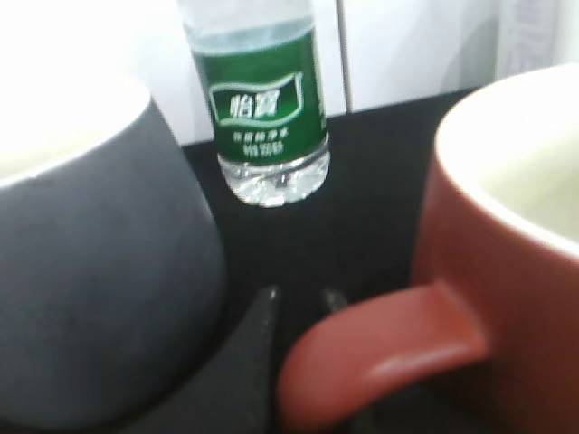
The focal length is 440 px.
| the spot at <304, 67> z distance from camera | 20.1 cm |
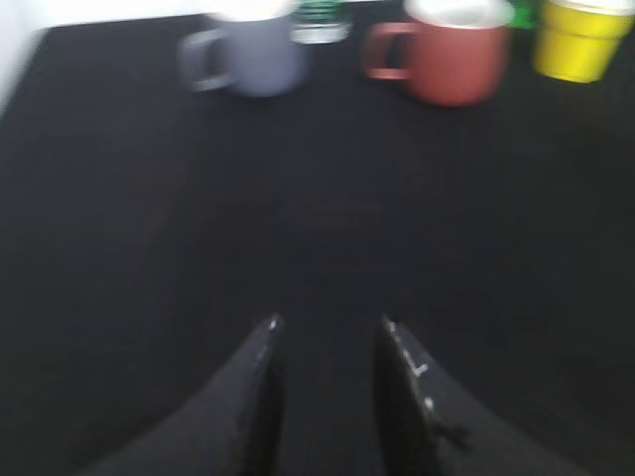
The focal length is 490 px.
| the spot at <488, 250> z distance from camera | 35.9 cm |
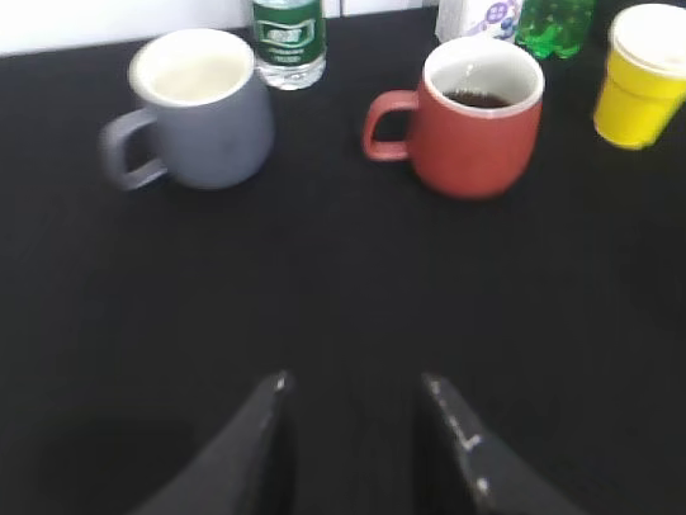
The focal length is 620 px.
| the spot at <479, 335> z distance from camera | 39.4 cm |
